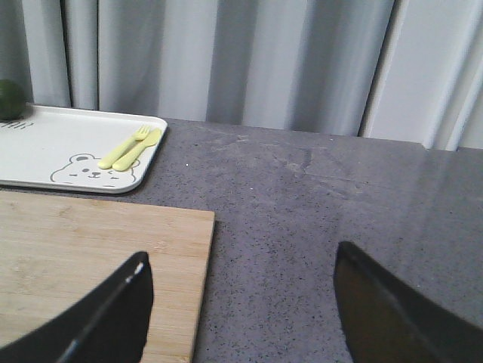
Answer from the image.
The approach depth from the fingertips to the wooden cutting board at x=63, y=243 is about 9 inches.
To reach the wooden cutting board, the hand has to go left.
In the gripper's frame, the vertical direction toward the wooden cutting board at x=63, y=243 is down.
